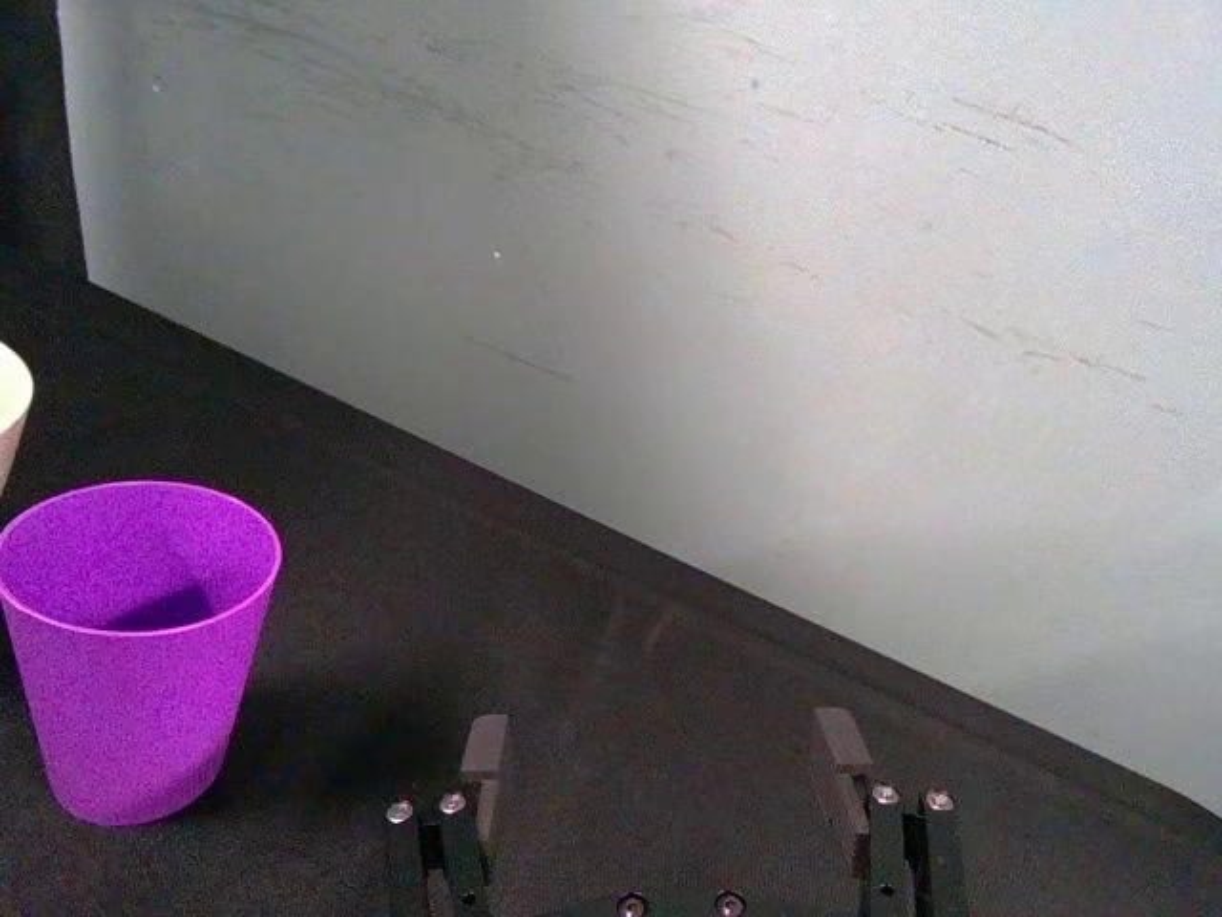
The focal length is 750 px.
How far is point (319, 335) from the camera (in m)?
0.82
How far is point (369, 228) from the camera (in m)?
0.75
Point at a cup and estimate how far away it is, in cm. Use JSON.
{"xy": [132, 652], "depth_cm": 16.9}
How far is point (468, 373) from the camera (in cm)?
77.7
